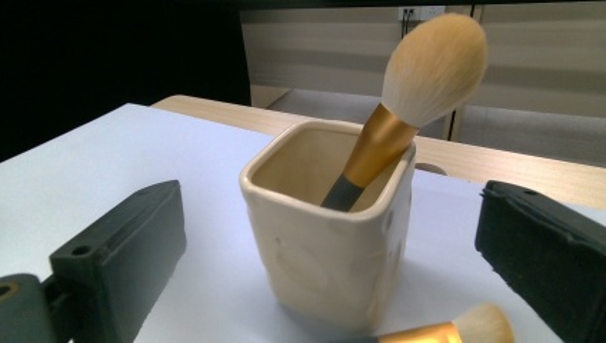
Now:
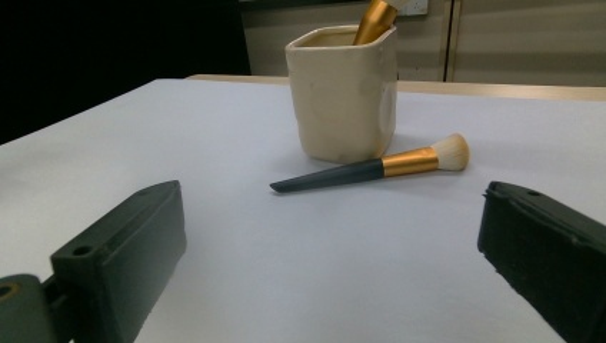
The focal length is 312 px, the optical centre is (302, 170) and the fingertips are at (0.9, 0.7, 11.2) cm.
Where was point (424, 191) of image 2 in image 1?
out of view
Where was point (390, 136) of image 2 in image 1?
[393, 289]
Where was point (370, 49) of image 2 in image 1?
[368, 223]
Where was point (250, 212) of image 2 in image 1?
out of view
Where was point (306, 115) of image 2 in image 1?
[273, 266]
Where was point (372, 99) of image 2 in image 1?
[369, 281]
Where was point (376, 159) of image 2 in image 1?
[371, 337]
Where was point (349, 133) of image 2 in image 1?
[336, 310]
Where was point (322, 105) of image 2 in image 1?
[294, 266]
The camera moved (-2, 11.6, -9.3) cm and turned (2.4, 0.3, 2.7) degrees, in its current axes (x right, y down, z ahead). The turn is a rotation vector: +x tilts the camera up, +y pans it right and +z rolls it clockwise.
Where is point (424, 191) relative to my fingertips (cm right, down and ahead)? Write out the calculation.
Match in image 1: out of view, so can't triangulate
Depth by eye ≈ 24.8 cm
Right of the camera = (x - centre x) × depth / focal length = (424 - 302) × 24.8 / 312 = 9.7 cm
Down from the camera = (y - centre y) × depth / focal length = (191 - 170) × 24.8 / 312 = 1.7 cm
From the fingertips = (right, down, depth) - fingertips = (9.7, 1.7, 24.8) - (0.9, 0.7, 11.2) = (8.8, 1.0, 13.6) cm
Between the fingers? no
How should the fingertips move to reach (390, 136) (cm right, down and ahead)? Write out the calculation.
Match in image 1: (393, 289)
Lens distortion: small
Without the rotation = (393, 289) rotated by (-2.4, -0.3, -2.7) degrees = (399, 300)
Shift in y = 300 - 136 = 164 px
Pixels from centre = 300 - 170 = 130 px
Depth = (focal length × move down - pixels from centre × move ahead) / shift = (312 × 11.6 - 130 × (-9.3)) / 164 = (3619.2 - (-1209)) / 164 = 4828.2 / 164 = 29.4 cm
Right of the camera = (x - centre x) × depth / focal length = (390 - 302) × 29.4 / 312 = 8.3 cm
Down from the camera = (y - centre y) × depth / focal length = (136 - 170) × 29.4 / 312 = -3.2 cm
From the fingertips = (right, down, depth) - fingertips = (8.3, -3.2, 29.4) - (0.9, 0.7, 11.2) = (7.4, -3.9, 18.2) cm
Between the fingers? no
